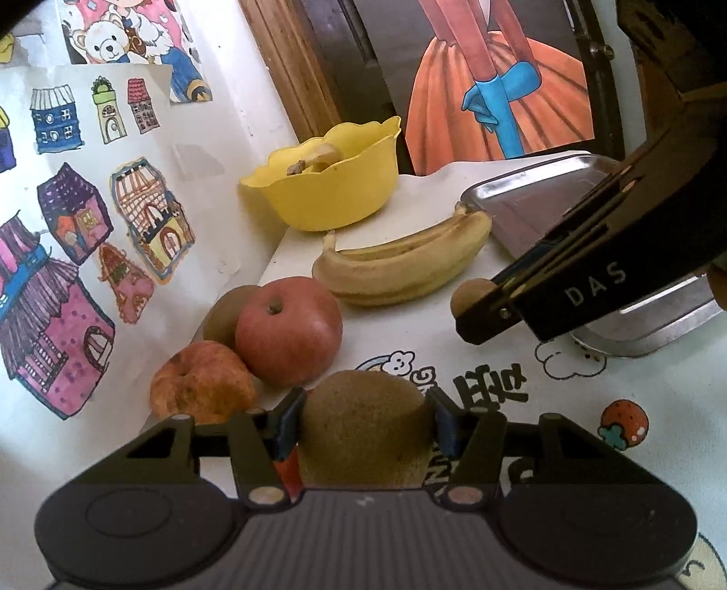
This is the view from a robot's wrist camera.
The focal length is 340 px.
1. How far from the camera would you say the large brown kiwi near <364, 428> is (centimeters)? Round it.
Roughly 11 cm.
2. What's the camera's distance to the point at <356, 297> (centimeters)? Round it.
Roughly 24 cm.
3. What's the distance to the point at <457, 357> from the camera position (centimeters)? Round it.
Roughly 19 cm.
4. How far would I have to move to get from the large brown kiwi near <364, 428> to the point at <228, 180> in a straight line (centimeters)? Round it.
Roughly 38 cm.
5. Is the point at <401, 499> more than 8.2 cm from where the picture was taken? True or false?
False.
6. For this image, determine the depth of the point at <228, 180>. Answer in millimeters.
Roughly 389 mm.
